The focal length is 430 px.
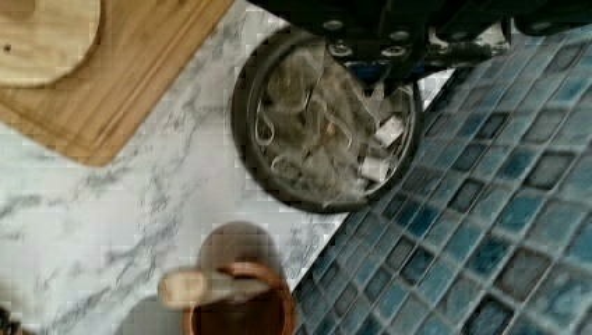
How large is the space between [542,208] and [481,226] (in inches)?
1.89

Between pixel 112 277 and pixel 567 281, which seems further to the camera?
pixel 112 277

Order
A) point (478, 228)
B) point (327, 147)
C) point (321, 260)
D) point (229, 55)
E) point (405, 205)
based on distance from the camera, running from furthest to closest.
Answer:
1. point (321, 260)
2. point (229, 55)
3. point (405, 205)
4. point (327, 147)
5. point (478, 228)

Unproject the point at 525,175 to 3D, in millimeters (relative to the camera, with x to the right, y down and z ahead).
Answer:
(153, 8, 298)

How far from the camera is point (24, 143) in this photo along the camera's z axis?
1.422 ft

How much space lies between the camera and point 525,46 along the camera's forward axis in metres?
0.410

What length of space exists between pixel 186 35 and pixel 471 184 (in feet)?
0.990

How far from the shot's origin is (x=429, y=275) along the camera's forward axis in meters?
0.320

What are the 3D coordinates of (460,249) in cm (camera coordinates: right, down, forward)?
(11.2, 6.1, 30.9)

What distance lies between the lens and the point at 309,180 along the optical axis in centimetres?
33.6

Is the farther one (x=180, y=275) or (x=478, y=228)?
(x=478, y=228)

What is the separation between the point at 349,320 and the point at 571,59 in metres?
0.279

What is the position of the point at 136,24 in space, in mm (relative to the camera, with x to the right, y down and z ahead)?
(-162, -136, 422)

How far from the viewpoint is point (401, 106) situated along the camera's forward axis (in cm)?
34.4

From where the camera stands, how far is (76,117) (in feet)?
1.385

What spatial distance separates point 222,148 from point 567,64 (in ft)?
1.066

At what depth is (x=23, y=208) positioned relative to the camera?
17.30 inches

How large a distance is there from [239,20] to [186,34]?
2.28 inches

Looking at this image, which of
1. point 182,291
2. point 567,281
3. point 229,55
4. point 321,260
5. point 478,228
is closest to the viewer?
point 182,291

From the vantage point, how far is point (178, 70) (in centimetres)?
43.3

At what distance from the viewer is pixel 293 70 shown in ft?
1.065

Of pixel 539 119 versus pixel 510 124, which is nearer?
pixel 539 119

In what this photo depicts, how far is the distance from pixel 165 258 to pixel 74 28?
24.5 centimetres
